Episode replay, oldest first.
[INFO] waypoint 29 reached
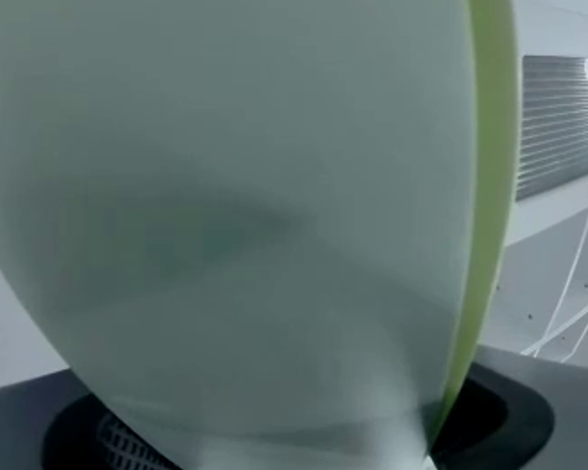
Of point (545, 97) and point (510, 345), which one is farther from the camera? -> point (510, 345)
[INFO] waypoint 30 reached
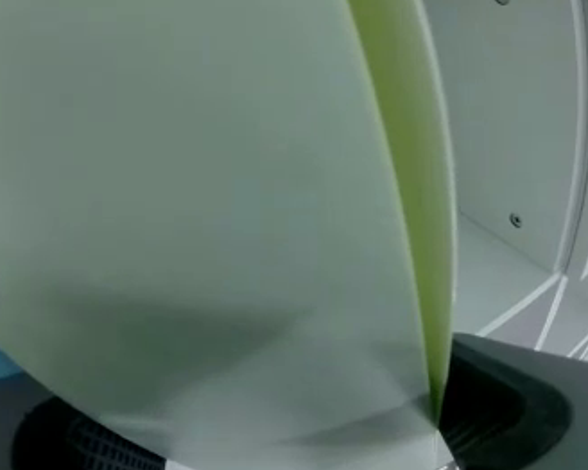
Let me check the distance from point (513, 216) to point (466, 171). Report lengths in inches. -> 2.4 inches
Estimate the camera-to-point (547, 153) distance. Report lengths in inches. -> 5.1 inches
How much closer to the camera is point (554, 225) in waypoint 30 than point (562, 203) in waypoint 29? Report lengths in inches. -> 5.0 inches
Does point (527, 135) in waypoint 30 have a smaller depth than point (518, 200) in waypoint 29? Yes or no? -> yes
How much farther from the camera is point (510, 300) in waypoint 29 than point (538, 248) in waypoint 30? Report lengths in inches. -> 16.2 inches
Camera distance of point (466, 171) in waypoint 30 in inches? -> 8.8 inches
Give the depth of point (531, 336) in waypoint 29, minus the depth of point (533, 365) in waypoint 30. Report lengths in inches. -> 17.7 inches
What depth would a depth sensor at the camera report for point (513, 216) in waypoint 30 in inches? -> 7.5 inches
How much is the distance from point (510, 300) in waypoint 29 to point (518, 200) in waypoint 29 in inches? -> 19.3 inches
